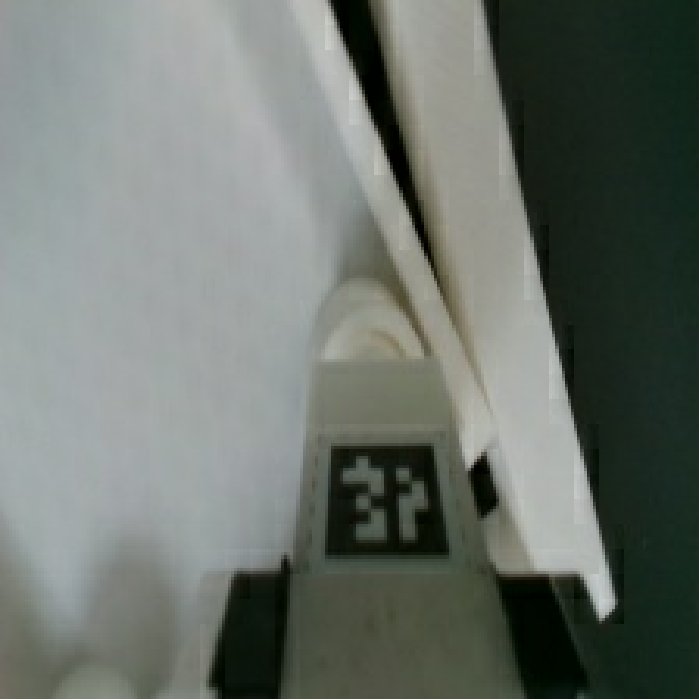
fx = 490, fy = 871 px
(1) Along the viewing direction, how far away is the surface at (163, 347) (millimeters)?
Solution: Approx. 154 millimeters
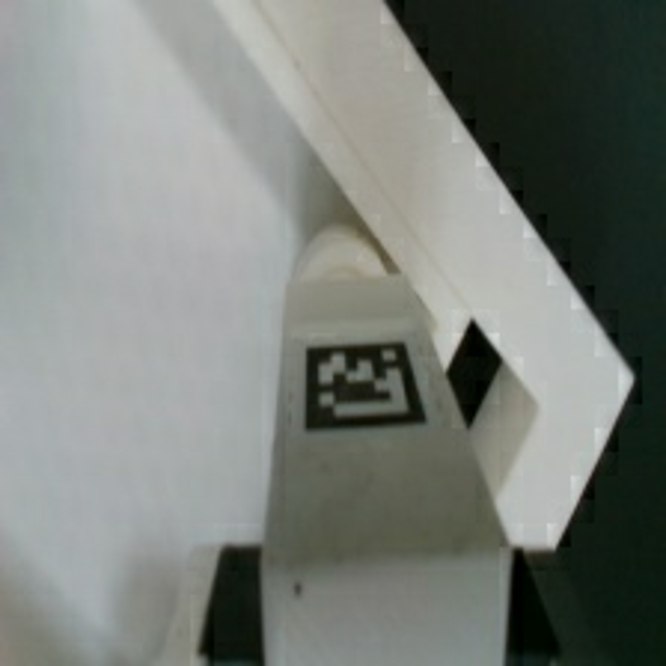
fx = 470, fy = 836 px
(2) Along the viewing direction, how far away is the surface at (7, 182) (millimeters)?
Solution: Approx. 149 millimeters
